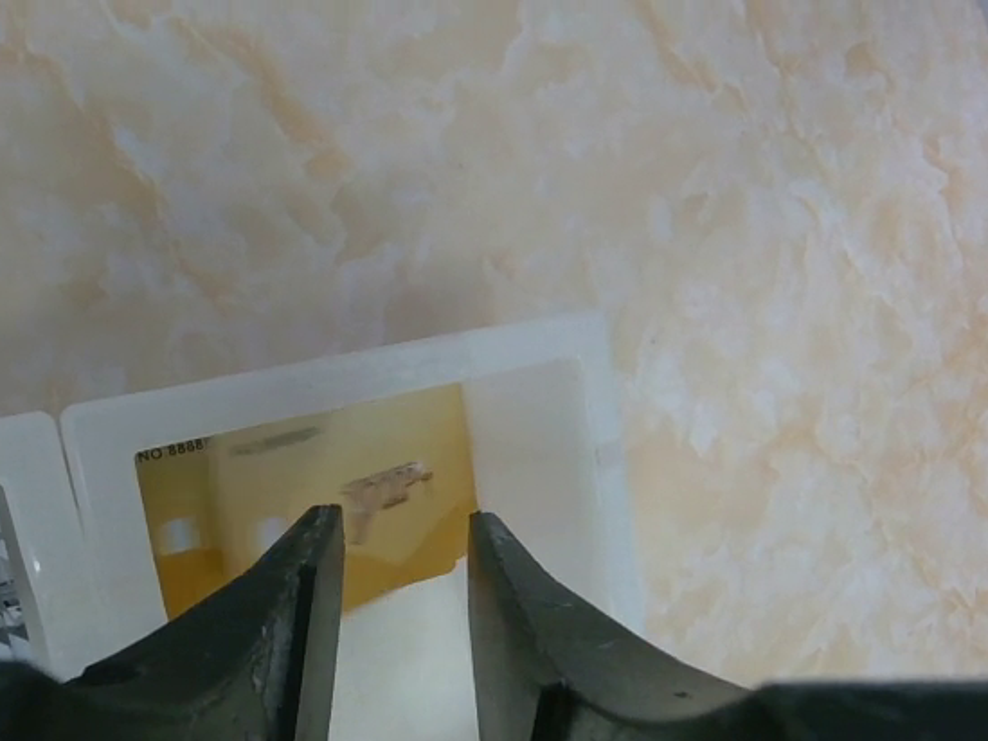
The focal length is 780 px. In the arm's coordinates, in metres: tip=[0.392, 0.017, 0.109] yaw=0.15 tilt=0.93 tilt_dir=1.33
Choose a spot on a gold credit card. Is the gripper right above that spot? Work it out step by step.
Gold credit card: pixel (373, 457)
Going straight down, the gripper lands at: (292, 498)
Error right in the picture ≈ 0.022 m
Error up in the picture ≈ 0.010 m
Picture right, in the arm's axes = (cos(yaw), sin(yaw)) = (cos(0.15), sin(0.15)) = (0.989, 0.149)
Picture up, in the arm's axes = (-sin(yaw), cos(yaw)) = (-0.149, 0.989)
Move = error right · picture right + error up · picture up = 0.022 · (0.989, 0.149) + 0.010 · (-0.149, 0.989) = (0.020, 0.013) m
New position = tip + move = (0.392, 0.017) + (0.020, 0.013) = (0.412, 0.030) m
Distance to move = √(0.020² + 0.013²) = 0.024 m
Lined up (within 0.02 m)? 0.024 ≥ 0.02, so no
